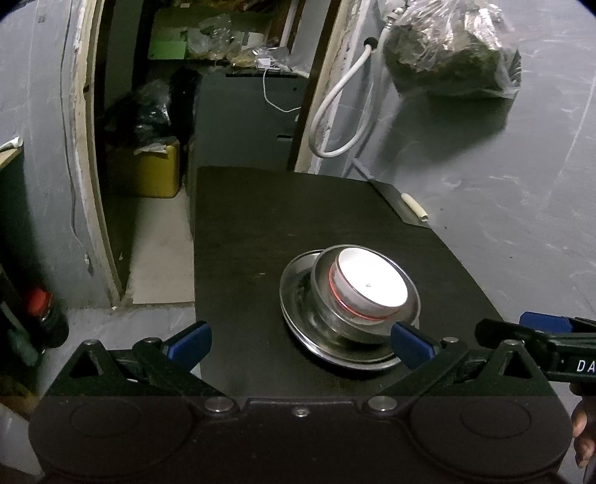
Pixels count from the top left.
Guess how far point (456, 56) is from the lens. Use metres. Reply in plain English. The range from the camera to point (456, 56) is 0.313 m.
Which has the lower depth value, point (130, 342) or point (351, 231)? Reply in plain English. The nearer to the camera, of point (130, 342) and point (351, 231), is point (351, 231).
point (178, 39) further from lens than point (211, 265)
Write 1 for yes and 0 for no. 1
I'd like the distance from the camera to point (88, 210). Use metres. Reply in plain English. The camera is separated from point (88, 210) by 0.706 m.
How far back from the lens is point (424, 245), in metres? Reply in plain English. The camera's distance to point (424, 245) comes out to 0.504 m.
